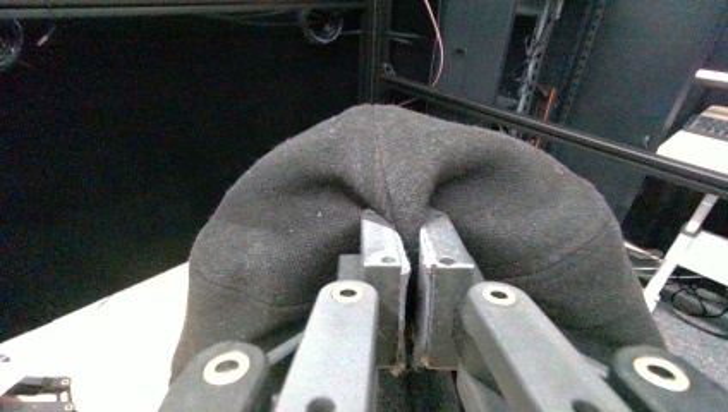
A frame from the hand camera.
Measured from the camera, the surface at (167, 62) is 100.3 centimetres away.
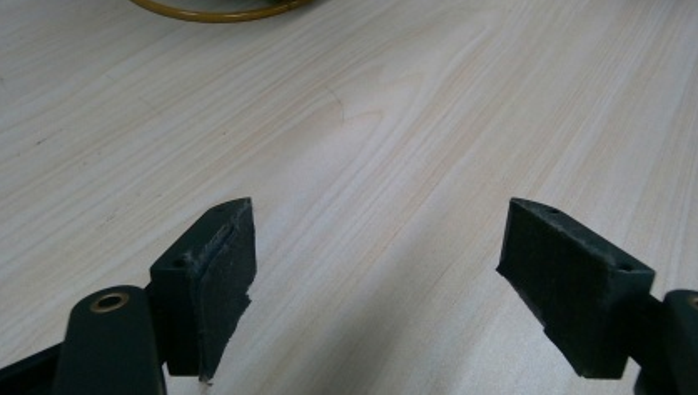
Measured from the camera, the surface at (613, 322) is 6.9 centimetres away.
